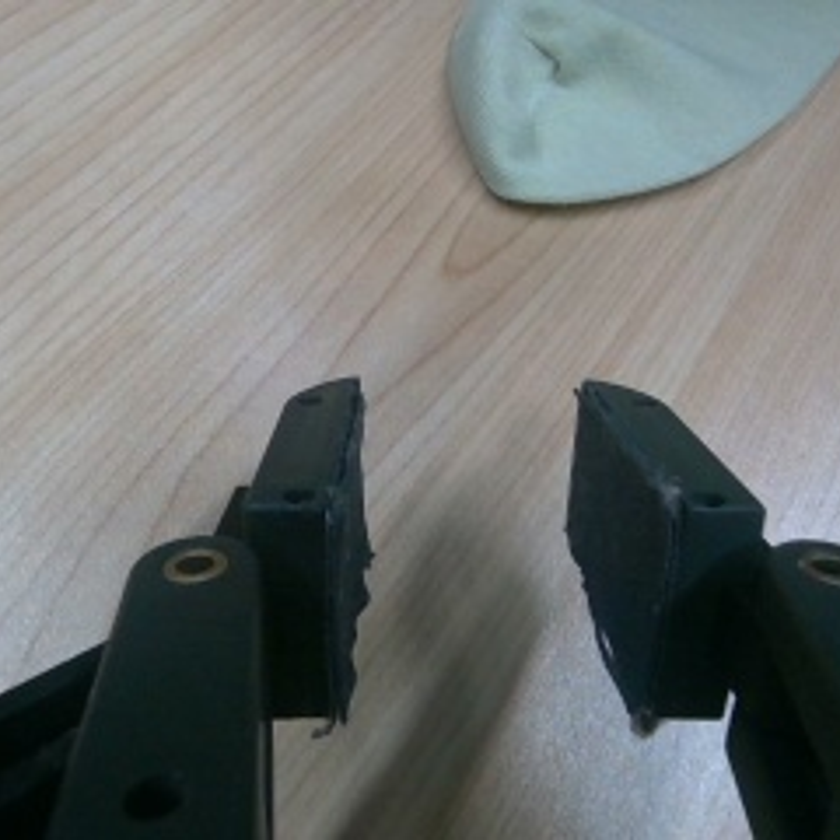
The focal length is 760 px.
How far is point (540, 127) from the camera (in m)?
0.160
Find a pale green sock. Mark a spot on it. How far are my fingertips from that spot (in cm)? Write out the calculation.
Where the fingertips would meet: at (464, 471), depth ~ 11.4 cm
Pale green sock: at (614, 92), depth ~ 16.5 cm
Forward = object depth - fingertip depth = 16.5 - 11.4 = 5.1 cm
Right of the fingertips ~ 3.7 cm
Down from the fingertips ~ -7.9 cm
Distance = sqrt(forward**2 + right**2 + down**2) = sqrt(5.1**2 + 3.7**2 + (-7.9)**2) = 10.1 cm
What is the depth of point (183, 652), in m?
0.059
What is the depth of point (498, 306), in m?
0.142
